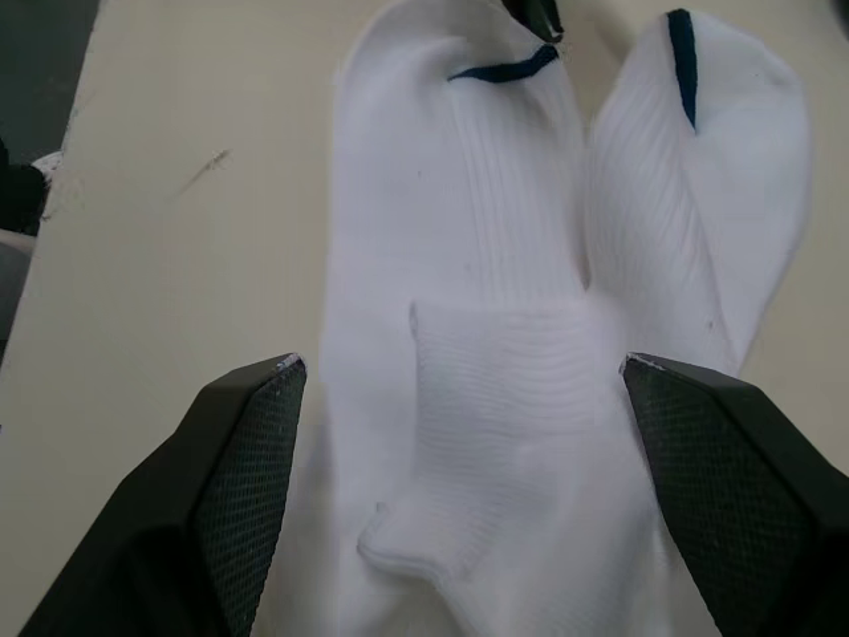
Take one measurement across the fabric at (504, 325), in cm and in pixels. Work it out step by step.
True size ≈ 10.2 cm
Edge pixels: (326, 303), (743, 356)
Size in pixels = √((743 − 326)² + (356 − 303)²) = 420 px
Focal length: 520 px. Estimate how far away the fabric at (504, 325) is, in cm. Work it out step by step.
Distance from the camera = focal length × true size ÷ size in pixels = 520 × 10.2 ÷ 420 = 12.6 cm
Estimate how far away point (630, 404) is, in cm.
10.4
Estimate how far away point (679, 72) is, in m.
0.164
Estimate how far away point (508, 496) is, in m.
0.097
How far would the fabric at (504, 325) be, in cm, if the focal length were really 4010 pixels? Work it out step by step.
Distance from the camera = focal length × true size ÷ size in pixels = 4010 × 10.2 ÷ 420 = 97.4 cm
